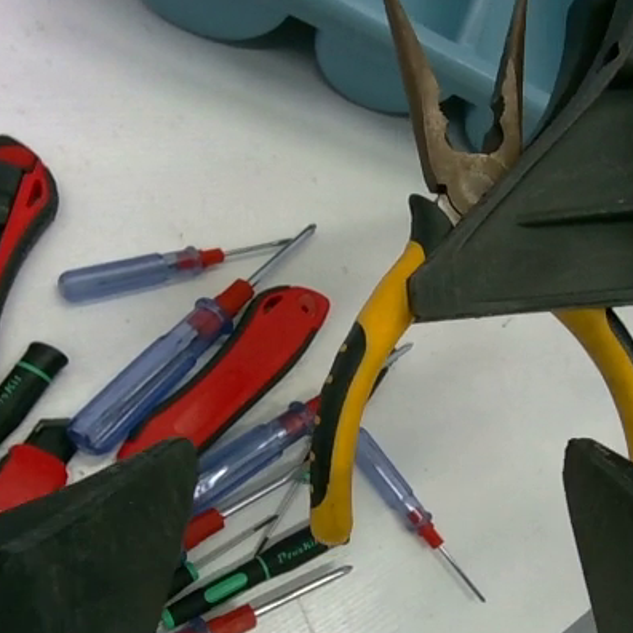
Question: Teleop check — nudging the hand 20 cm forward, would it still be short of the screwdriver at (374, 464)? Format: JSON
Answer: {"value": false}

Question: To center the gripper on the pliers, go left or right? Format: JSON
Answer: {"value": "right"}

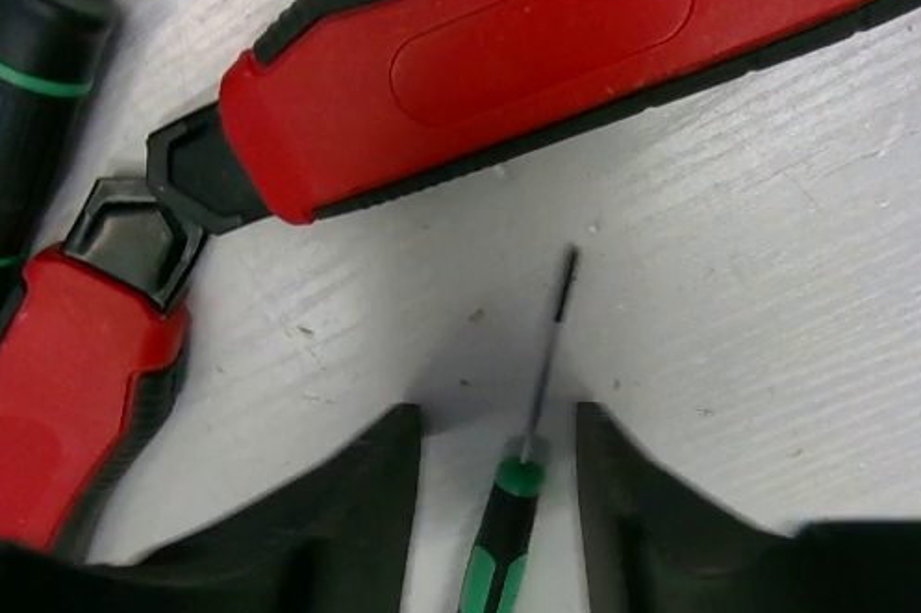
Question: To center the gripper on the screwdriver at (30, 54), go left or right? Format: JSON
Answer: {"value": "left"}

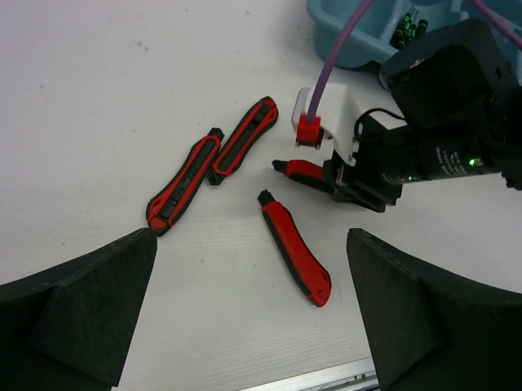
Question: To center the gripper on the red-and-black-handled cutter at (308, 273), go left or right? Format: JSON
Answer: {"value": "right"}

